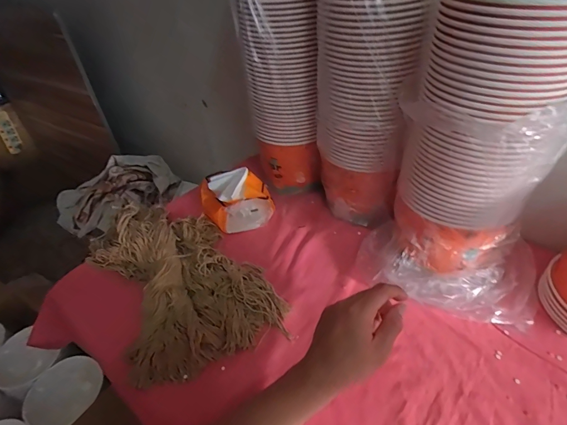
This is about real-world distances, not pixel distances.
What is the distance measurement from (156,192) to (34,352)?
0.551 meters

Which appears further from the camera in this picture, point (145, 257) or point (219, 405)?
point (145, 257)

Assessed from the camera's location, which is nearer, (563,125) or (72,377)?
(563,125)

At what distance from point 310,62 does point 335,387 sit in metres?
0.475

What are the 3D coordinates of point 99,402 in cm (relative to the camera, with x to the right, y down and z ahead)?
(-39.0, 40.5, 75.5)

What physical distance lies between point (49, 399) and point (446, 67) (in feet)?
3.376

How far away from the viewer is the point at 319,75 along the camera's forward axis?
54.6 centimetres

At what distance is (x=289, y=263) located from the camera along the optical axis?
619mm

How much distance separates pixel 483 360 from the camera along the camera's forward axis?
468 mm

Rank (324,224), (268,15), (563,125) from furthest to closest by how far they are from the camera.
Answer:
(324,224) > (268,15) > (563,125)

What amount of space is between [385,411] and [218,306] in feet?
0.851

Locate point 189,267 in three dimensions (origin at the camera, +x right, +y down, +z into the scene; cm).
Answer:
(-15.3, 9.1, 58.0)

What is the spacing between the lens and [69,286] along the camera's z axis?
24.37 inches

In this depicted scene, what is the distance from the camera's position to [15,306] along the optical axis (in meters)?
1.029

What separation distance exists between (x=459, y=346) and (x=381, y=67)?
39.1 cm

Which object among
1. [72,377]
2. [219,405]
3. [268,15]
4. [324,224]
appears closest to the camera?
[219,405]

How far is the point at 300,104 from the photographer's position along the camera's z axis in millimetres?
619

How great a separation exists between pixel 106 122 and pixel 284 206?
1171 millimetres

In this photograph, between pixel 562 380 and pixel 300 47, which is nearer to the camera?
pixel 562 380

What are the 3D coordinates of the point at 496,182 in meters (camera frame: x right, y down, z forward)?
(0.237, -0.033, 0.395)

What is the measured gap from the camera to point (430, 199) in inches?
18.28

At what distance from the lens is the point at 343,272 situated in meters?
0.594

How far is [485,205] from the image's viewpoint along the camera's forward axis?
42.0cm
